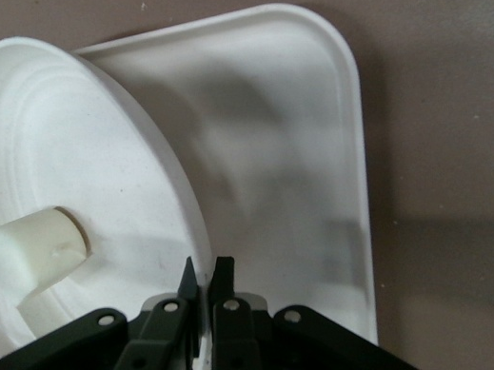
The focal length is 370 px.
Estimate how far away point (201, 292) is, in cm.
13.4
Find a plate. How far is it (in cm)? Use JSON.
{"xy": [61, 160], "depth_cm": 19.1}
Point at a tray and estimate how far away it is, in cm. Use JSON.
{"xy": [308, 151], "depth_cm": 15.9}
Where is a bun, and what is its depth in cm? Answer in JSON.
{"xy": [37, 251], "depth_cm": 18.1}
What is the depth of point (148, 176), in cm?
16.5
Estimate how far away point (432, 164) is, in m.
0.143
